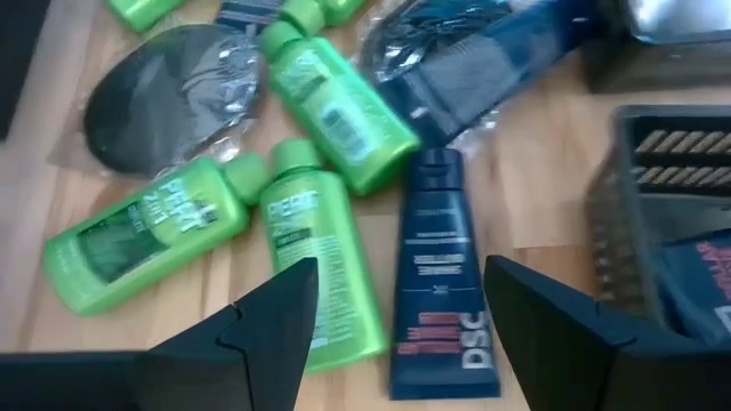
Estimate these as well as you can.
the point at <33, 176> depth	191 mm
deeper object, the dark blue tube at pixel <440, 268> vs the point at <377, 34>	The point at <377, 34>
the point at <651, 219> observed depth	170 mm
camera depth of the point at <394, 125>	168 mm
distance camera to the point at <434, 246>	151 mm
